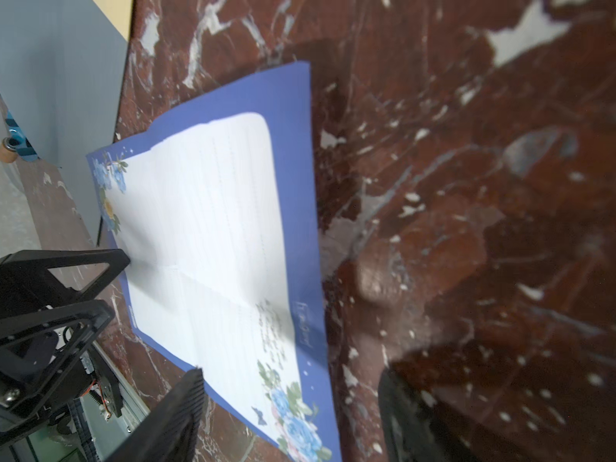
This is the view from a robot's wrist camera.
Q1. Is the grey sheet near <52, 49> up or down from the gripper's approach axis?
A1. up

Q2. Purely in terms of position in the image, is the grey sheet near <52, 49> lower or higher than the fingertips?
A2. higher

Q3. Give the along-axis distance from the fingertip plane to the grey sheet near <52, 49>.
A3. approximately 8.0in

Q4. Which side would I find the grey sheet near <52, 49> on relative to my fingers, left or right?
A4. left

